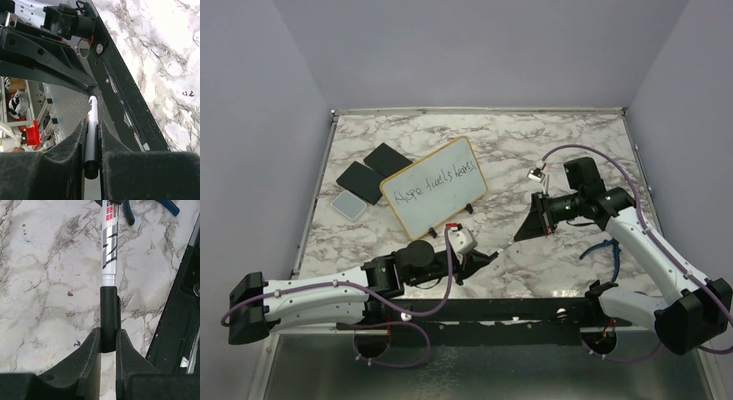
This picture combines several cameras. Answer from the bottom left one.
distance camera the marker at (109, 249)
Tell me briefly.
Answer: Around 14.4 cm.
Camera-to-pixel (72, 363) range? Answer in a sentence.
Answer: The camera is 9.1 cm from pixel (72, 363).
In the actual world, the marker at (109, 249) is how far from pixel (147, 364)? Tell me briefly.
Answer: approx 8.1 cm
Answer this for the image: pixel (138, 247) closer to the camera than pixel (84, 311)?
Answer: No.
